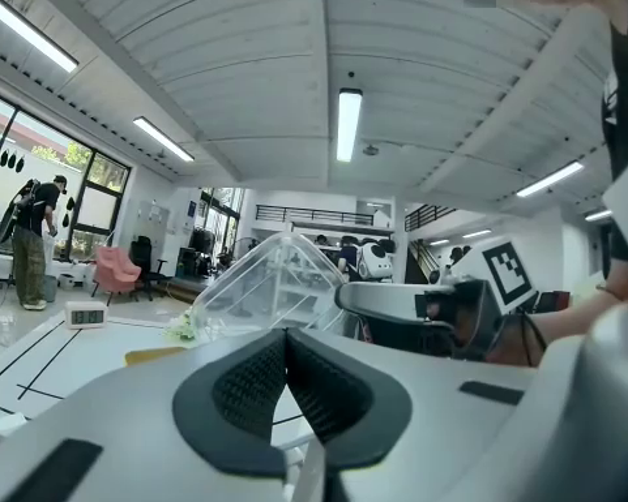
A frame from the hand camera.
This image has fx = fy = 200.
Of the two, the surface at (120, 243) and the surface at (210, 214), which is closest to the camera?
surface at (120, 243)
Can you tell how far the surface at (391, 84) is from the camera in metres? Number only.
1.51
So how far away from us is the surface at (400, 78) in this picture in metres? Number only.
1.43
how far is it the surface at (210, 214) to the surface at (120, 243)
Measure in metres. Number only.
2.12
Which is the more distant of the surface at (188, 277) and the surface at (223, 159)?
surface at (188, 277)
What's the depth to the surface at (183, 360) in metres? Number only.
0.06
